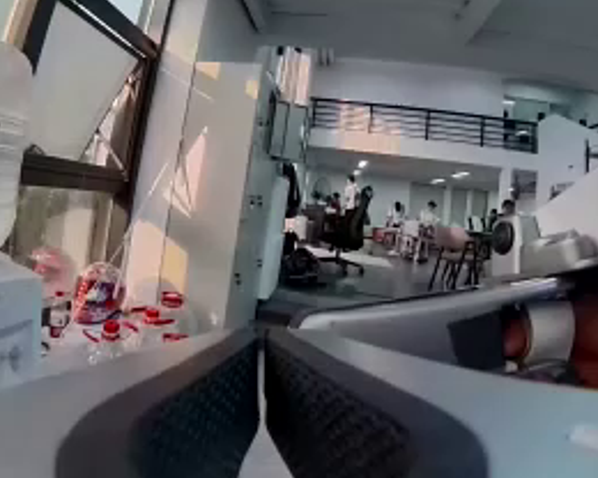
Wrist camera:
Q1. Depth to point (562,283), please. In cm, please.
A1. 12.0 cm

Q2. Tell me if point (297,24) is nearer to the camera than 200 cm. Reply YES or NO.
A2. NO

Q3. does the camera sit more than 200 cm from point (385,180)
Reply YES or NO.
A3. YES

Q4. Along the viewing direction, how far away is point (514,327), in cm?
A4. 12.2 cm

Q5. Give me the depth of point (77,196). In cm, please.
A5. 184.2 cm

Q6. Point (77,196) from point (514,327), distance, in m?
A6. 2.244 m

